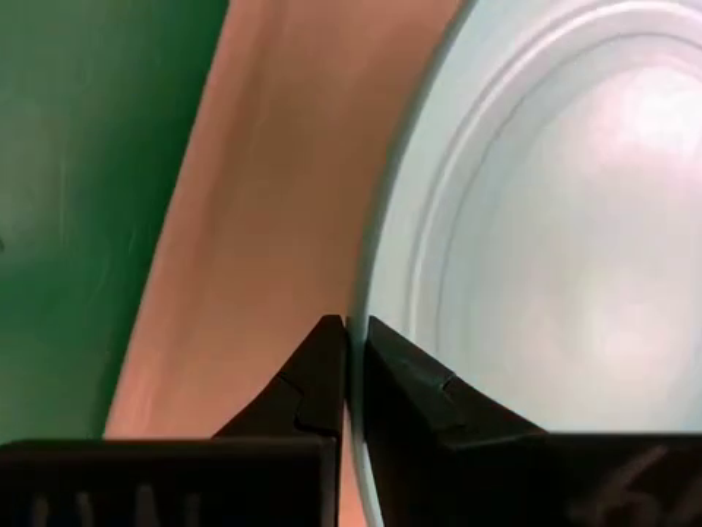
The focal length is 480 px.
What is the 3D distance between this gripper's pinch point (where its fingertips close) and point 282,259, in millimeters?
63

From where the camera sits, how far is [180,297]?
0.486 feet

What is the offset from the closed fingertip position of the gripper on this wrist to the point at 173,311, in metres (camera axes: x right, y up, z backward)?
(-0.058, 0.003, -0.037)

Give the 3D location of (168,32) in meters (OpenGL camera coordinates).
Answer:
(-0.056, 0.070, -0.140)

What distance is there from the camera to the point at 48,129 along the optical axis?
12.9cm

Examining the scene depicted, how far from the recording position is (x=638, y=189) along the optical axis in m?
0.146

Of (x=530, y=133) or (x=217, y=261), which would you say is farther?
(x=217, y=261)

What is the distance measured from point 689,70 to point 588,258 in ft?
0.201

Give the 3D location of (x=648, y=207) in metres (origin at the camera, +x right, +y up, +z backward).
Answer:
(0.089, 0.017, -0.149)

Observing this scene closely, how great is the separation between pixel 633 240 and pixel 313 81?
0.113 m

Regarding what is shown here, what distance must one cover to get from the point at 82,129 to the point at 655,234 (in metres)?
0.174

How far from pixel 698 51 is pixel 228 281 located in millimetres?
156

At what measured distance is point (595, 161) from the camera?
141mm

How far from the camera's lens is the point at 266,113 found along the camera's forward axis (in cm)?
15.7

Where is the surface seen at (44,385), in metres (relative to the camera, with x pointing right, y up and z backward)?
(-0.093, -0.037, -0.137)

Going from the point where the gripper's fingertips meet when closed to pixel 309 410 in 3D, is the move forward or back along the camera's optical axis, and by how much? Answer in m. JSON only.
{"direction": "back", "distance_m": 0.046}

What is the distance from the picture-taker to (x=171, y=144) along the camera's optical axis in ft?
0.475

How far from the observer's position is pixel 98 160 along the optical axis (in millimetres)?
136

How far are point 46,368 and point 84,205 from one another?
50 mm

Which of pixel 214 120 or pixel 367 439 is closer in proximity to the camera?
pixel 367 439

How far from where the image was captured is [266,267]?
6.38 inches

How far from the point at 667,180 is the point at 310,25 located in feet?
0.401

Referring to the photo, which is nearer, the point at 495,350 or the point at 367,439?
the point at 367,439

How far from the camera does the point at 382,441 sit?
0.266 ft

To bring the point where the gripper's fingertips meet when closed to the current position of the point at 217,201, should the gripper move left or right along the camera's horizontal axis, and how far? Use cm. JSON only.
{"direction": "left", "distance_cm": 4.5}
